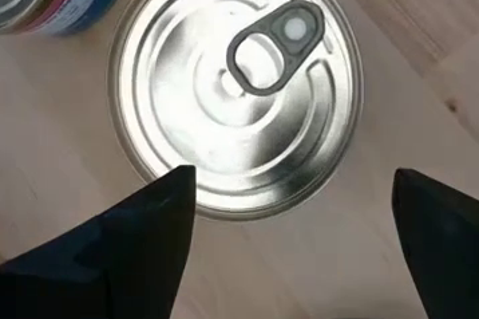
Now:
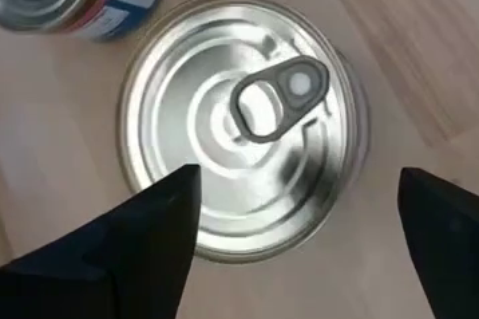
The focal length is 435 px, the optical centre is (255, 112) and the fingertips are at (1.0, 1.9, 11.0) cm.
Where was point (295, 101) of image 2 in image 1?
[293, 46]
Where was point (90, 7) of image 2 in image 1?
out of view
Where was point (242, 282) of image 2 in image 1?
[256, 237]
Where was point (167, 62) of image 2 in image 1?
[154, 33]
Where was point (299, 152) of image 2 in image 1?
[305, 96]
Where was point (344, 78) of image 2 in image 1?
[339, 13]
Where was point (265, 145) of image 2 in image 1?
[270, 96]
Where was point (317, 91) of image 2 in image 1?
[314, 33]
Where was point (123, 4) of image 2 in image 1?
out of view
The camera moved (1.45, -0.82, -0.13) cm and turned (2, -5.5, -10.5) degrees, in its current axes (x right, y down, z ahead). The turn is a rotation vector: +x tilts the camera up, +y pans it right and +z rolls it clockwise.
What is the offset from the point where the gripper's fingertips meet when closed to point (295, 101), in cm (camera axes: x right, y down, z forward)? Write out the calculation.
Same point in image 1: (293, 46)
Lens distortion: small
Without the rotation = (293, 46) rotated by (-2, 5.5, 10.5) degrees = (345, 72)
Shift in x = 345 - 295 = 50 px
Pixels from centre = 345 - 255 = 90 px
Depth = (focal length · move right - pixels from centre · move ahead) / shift = (435 · 1.45 - 90 · (-0.13)) / 50 = (630.75 - (-11.7)) / 50 = 642.45 / 50 = 12.8 cm
Right of the camera = (x - centre x) · depth / focal length = (295 - 255) · 12.8 / 435 = 1.2 cm
Down from the camera = (y - centre y) · depth / focal length = (101 - 112) · 12.8 / 435 = -0.3 cm
Offset = (right, down, depth) - fingertips = (1.2, -0.3, 12.8) - (1.0, 1.9, 11.0) = (0.2, -2.2, 1.8) cm
Between the fingers? no
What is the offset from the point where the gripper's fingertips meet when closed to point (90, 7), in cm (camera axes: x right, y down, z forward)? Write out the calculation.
Same point in image 1: out of view, so can't triangulate
Estimated depth ≈ 16.7 cm
Right of the camera = (x - centre x) · depth / focal length = (90 - 255) · 16.7 / 435 = -6.3 cm
Down from the camera = (y - centre y) · depth / focal length = (7 - 112) · 16.7 / 435 = -4.0 cm
Offset = (right, down, depth) - fingertips = (-6.3, -4.0, 16.7) - (1.0, 1.9, 11.0) = (-7.3, -5.9, 5.7) cm
Between the fingers? no
